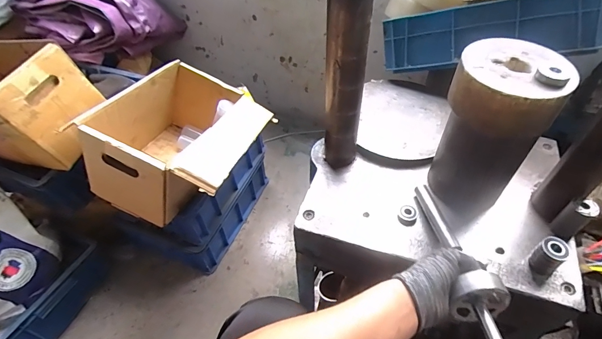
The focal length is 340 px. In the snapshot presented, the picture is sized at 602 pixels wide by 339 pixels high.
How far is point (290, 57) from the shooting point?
1250 millimetres

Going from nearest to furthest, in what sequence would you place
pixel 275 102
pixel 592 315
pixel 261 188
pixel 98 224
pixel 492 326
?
pixel 492 326 → pixel 592 315 → pixel 98 224 → pixel 261 188 → pixel 275 102

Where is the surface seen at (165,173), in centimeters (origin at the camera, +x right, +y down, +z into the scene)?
(-25.3, 0.7, 65.5)

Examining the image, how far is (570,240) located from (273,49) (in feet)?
3.469

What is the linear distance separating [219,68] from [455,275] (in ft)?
3.921

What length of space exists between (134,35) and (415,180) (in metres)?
0.908

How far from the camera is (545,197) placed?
56.3cm

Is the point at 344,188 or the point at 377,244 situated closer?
the point at 377,244

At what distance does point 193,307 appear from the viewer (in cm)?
95.2

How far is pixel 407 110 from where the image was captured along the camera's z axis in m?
0.745

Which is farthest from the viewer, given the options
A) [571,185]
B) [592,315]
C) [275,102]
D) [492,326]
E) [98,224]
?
[275,102]

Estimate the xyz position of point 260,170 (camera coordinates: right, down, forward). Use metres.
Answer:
(-0.132, 0.003, 1.127)

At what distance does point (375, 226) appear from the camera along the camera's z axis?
58.4 cm

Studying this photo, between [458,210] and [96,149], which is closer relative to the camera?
[458,210]

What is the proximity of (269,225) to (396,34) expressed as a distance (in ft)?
2.185

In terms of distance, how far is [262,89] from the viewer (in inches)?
53.59

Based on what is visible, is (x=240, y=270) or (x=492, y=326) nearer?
(x=492, y=326)

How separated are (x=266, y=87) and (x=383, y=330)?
112.0 cm

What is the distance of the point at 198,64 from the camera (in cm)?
133.9

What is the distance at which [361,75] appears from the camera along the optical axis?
541 millimetres

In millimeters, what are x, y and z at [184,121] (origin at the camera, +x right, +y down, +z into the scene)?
(-325, -135, 979)

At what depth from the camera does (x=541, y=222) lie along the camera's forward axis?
57.6 cm

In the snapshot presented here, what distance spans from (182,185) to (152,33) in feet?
2.005
